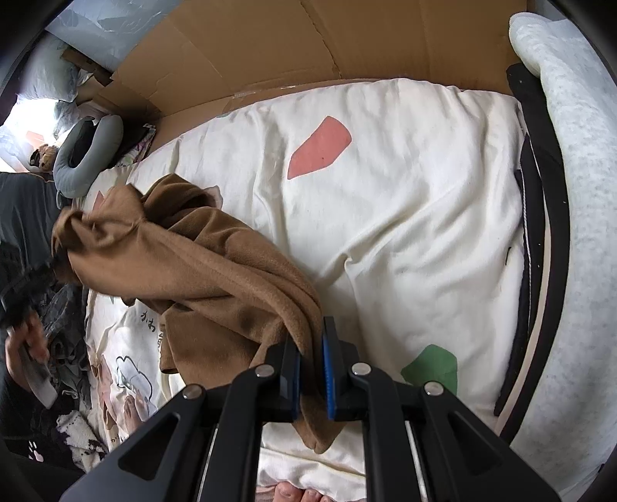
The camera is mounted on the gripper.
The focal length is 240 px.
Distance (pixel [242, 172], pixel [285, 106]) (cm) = 10.3
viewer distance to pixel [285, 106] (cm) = 25.2
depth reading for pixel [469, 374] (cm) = 12.9
